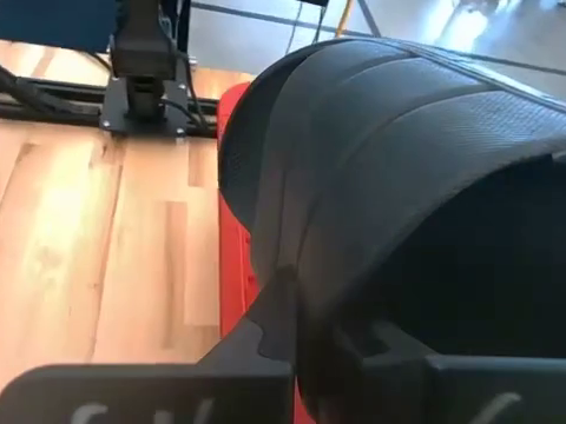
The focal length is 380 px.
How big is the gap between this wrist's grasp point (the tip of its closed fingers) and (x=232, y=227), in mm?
186

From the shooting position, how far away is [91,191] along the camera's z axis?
1.647 feet

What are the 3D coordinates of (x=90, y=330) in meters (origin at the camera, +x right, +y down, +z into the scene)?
(-0.209, 0.128, 0.402)

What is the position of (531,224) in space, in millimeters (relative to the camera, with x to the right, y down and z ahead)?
(87, 4, 137)

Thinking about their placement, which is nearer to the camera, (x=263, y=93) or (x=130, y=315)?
(x=263, y=93)

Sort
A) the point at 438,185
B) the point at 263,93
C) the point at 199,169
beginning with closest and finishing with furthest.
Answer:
the point at 438,185 → the point at 263,93 → the point at 199,169

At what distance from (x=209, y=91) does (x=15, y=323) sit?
46.1cm

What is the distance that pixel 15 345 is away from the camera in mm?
376

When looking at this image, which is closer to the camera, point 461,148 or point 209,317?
point 461,148

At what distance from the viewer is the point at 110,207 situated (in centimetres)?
49.5

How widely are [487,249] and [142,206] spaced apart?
1.487 feet

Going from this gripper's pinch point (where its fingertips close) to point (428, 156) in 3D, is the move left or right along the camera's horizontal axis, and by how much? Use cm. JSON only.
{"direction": "right", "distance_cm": 2.4}

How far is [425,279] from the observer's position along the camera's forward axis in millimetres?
140

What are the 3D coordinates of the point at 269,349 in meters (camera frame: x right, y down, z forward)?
(-0.002, 0.022, 0.062)

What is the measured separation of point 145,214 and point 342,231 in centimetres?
46.1

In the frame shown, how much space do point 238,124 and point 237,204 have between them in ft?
0.11

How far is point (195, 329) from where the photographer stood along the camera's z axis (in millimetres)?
431

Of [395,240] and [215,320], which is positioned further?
[215,320]

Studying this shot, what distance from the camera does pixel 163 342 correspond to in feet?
1.36

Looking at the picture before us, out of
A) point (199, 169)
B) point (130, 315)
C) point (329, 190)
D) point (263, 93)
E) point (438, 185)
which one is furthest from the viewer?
point (199, 169)

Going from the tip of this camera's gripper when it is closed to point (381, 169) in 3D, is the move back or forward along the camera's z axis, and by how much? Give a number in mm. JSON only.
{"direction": "back", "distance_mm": 24}

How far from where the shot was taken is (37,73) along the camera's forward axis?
1.963 feet

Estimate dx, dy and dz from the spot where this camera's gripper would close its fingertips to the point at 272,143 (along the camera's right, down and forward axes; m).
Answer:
(-0.009, -0.043, 0.022)

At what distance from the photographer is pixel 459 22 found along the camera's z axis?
3136 mm

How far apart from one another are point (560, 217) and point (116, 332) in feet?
1.35

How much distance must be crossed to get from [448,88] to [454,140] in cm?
2.3

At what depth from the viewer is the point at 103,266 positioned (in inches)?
17.59
